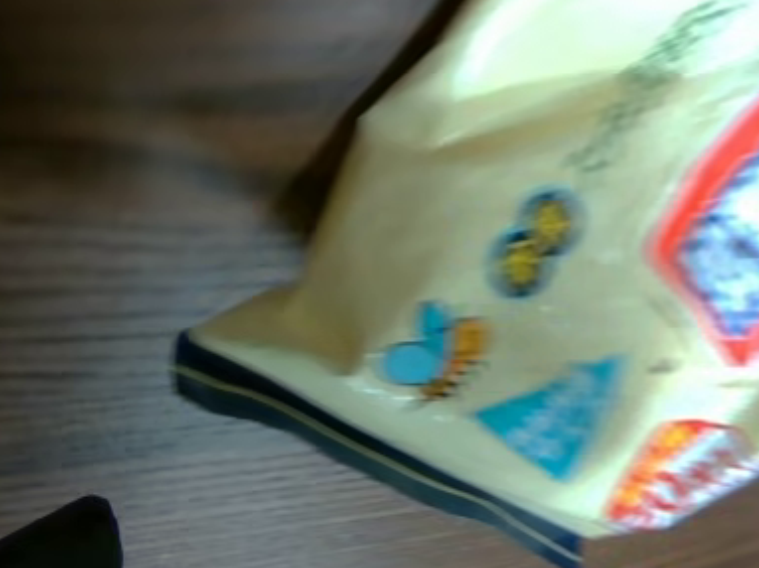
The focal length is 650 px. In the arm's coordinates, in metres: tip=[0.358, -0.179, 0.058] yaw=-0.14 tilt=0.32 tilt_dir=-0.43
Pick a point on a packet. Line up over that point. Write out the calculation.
Packet: at (706, 203)
Where the gripper would land: (401, 431)
Offset right in the image ≈ 0.060 m
Offset up in the image ≈ 0.034 m
Image right, in the arm's axes = (cos(yaw), sin(yaw)) = (cos(-0.14), sin(-0.14)) = (0.990, -0.140)
Image up, in the arm's axes = (-sin(yaw), cos(yaw)) = (0.140, 0.990)
Move = offset right · image right + offset up · image up = 0.060 · (0.990, -0.140) + 0.034 · (0.140, 0.990) = (0.064, 0.025) m
New position = tip + move = (0.358, -0.179) + (0.064, 0.025) = (0.422, -0.154) m
Distance to move = √(0.064² + 0.025²) = 0.069 m
Lined up already (within 0.02 m)? 0.069 ≥ 0.02, so no
